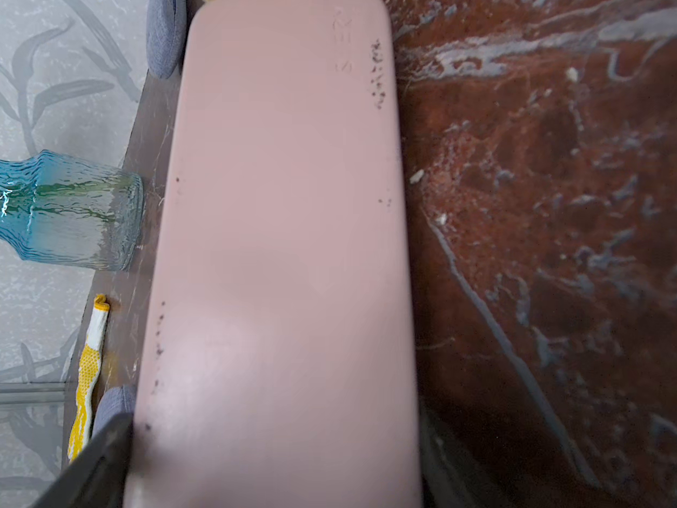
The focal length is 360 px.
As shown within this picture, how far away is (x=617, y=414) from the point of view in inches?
3.35

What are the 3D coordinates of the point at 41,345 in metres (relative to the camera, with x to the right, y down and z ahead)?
(-0.590, 0.172, 0.643)

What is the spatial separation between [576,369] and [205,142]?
3.96 inches

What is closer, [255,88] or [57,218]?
[255,88]

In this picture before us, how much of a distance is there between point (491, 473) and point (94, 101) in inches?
26.14

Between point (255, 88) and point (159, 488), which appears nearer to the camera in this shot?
point (159, 488)

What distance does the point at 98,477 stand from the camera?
0.071 m

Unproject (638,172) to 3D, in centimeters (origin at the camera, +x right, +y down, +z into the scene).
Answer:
(6.1, -1.6, 8.7)

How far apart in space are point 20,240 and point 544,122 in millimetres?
460

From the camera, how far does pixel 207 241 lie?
87 mm

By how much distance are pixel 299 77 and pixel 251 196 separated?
0.037m

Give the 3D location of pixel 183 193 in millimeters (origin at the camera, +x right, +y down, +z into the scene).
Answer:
(-41, -15, 90)

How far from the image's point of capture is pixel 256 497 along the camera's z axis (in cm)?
7.9

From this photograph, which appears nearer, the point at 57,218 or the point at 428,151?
the point at 428,151

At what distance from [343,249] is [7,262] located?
2.432ft

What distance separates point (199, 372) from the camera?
0.264 ft

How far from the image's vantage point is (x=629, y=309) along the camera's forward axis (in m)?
0.085

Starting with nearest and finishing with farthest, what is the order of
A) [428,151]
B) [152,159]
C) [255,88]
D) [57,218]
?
[255,88] → [428,151] → [57,218] → [152,159]

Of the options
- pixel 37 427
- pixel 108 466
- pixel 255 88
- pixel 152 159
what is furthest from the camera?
pixel 37 427

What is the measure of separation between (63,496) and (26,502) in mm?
746

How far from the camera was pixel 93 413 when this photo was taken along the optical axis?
430mm

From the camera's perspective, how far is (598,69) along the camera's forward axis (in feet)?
0.308

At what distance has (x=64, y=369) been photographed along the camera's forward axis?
69.1 centimetres
